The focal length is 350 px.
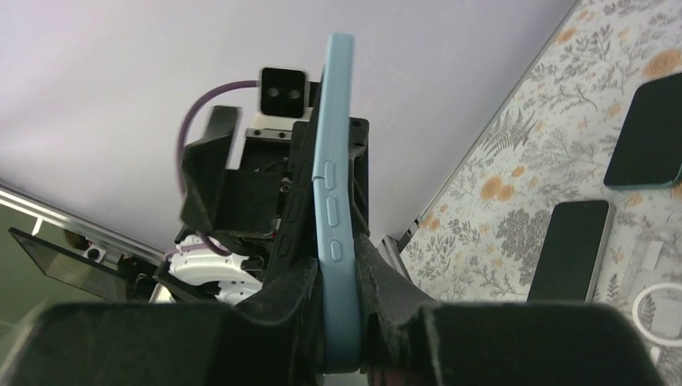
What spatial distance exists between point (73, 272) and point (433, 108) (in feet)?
2.758

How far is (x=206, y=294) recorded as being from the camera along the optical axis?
21.18 inches

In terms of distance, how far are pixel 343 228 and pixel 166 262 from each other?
46.6 cm

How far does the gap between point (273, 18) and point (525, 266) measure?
607 millimetres

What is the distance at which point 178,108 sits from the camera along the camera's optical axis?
70.5 cm

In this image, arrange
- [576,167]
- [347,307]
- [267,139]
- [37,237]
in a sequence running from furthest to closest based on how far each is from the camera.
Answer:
[37,237] → [576,167] → [267,139] → [347,307]

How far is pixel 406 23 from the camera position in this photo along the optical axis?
689mm

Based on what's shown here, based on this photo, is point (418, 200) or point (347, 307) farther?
point (418, 200)

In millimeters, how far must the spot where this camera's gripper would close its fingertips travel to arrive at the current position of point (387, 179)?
671

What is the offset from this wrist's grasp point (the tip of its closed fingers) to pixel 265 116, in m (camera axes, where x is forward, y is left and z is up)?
(0.152, 0.067, 0.088)

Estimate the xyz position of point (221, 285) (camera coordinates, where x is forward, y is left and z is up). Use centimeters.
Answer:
(54.0, 19.1, -13.7)

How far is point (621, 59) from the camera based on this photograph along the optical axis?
473 mm

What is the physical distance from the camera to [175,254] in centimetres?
50.1

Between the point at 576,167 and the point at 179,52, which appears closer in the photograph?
the point at 576,167

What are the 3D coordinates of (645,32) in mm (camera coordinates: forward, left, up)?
(460, -402, 220)

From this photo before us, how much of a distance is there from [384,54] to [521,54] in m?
0.298

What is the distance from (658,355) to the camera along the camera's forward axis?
11.45 inches

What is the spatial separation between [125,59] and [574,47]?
80.8cm

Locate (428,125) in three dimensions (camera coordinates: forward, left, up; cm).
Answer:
(77.2, -18.6, 16.0)

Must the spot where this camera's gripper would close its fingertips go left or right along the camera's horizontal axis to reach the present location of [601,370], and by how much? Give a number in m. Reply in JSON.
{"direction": "right", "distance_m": 0.023}

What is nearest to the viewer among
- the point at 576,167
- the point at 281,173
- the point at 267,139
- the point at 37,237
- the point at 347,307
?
the point at 347,307

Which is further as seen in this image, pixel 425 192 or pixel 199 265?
pixel 425 192

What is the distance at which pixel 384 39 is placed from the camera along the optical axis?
2.284 ft

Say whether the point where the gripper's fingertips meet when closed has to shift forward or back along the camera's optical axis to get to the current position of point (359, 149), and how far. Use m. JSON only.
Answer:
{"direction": "forward", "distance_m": 0.088}

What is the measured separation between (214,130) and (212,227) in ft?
0.220

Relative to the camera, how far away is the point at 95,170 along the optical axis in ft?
2.406

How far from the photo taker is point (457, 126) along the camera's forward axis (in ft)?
2.557
